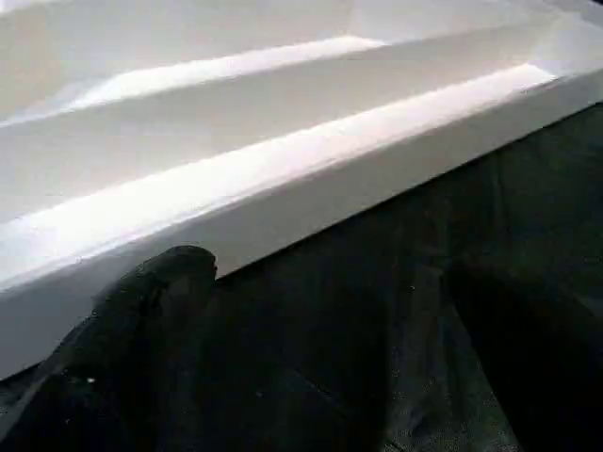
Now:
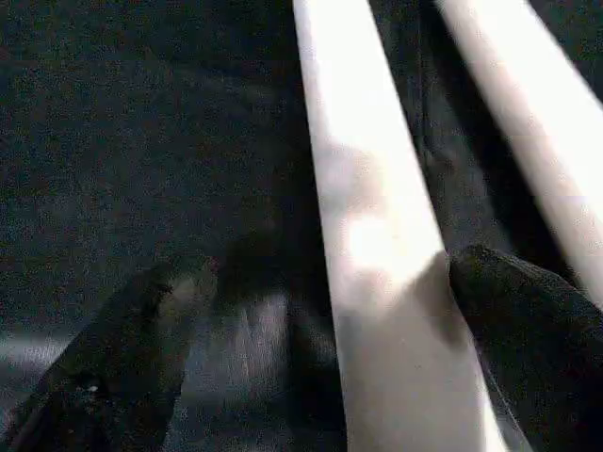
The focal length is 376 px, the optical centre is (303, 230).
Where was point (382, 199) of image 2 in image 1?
out of view
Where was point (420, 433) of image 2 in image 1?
out of view
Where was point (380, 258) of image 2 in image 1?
out of view
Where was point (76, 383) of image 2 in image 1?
on the gripper
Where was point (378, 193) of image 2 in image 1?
out of view
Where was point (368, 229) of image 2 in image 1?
out of view
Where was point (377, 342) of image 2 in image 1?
out of view
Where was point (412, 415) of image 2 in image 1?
out of view
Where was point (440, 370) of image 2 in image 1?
out of view
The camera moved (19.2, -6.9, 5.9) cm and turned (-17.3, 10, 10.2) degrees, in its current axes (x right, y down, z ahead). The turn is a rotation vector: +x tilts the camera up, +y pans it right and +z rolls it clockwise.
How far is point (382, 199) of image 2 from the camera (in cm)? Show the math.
Same point in image 1: out of view, so can't triangulate
Depth by eye: about 11.0 cm
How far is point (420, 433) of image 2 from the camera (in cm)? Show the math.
Same point in image 1: out of view, so can't triangulate
Depth by eye: about 8.7 cm
